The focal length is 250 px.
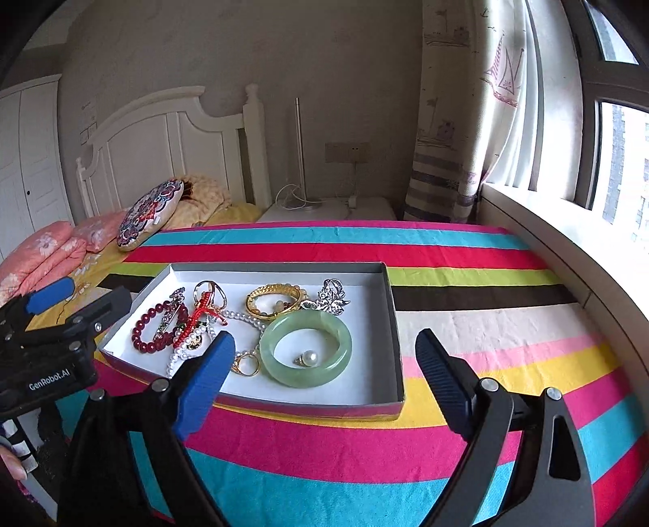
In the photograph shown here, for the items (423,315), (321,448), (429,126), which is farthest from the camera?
(429,126)

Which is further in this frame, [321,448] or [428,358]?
[321,448]

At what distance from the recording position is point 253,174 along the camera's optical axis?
40.93 inches

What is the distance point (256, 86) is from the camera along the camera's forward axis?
0.830 m

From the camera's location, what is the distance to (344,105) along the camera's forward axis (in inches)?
34.95

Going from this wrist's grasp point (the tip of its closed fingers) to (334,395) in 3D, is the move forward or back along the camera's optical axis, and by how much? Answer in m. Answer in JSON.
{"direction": "forward", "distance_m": 0.046}

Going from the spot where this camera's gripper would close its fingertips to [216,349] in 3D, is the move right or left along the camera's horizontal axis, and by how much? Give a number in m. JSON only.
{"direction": "left", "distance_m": 0.047}

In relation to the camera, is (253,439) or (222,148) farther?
(222,148)

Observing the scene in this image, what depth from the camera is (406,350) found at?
0.692 ft

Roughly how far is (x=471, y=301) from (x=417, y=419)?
16.4 centimetres

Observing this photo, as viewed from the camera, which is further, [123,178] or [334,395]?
[123,178]

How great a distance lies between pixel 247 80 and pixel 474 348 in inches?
47.92

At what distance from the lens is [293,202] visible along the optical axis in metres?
1.048

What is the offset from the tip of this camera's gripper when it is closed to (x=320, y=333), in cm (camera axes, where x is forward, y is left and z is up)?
(10.1, 0.7, -2.5)

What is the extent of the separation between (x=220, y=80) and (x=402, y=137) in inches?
34.46

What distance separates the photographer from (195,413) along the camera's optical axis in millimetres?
66

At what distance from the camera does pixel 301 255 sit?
37.0 cm

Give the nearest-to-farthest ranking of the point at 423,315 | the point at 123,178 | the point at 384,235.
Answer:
the point at 423,315 < the point at 384,235 < the point at 123,178

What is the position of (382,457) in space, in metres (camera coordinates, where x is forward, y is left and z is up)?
(0.130, -0.038, -0.128)

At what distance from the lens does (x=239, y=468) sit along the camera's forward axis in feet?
0.405

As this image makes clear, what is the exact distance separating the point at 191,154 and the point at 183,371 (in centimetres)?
126.2

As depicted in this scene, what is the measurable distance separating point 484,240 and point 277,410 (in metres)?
0.427

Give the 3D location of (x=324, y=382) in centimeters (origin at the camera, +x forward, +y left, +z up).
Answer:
(17.8, 0.1, -8.7)

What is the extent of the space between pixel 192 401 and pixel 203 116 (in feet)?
4.089

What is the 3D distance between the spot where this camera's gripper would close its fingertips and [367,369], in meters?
0.087

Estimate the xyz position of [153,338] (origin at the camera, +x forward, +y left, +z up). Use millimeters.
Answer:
(220, 192, -78)

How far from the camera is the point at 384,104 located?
2.844 feet
